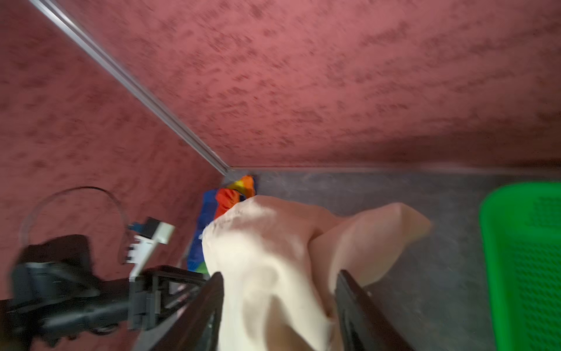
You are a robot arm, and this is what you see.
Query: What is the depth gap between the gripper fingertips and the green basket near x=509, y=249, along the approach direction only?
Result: 149 mm
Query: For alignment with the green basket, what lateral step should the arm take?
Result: 353 mm right
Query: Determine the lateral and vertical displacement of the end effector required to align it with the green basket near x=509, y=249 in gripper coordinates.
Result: 353 mm right and 144 mm down
